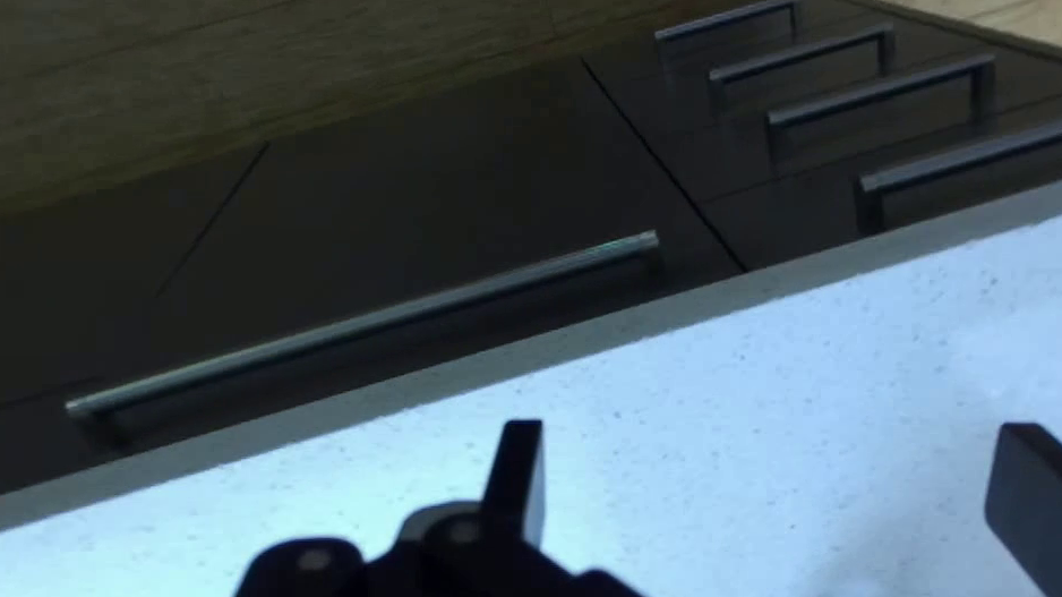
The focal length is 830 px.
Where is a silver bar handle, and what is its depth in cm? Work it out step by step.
Position in the image: (264, 354)
Edges: (68, 413), (658, 238)
Apparent span = √((658 − 68)² + (413 − 238)²) = 615 px
True span ≈ 33.4 cm
Distance from the camera = focal length × true span / apparent span = 830 × 33.4 / 615 = 45.1 cm
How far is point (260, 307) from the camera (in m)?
0.571
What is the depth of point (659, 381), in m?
0.412
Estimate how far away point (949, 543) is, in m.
0.513
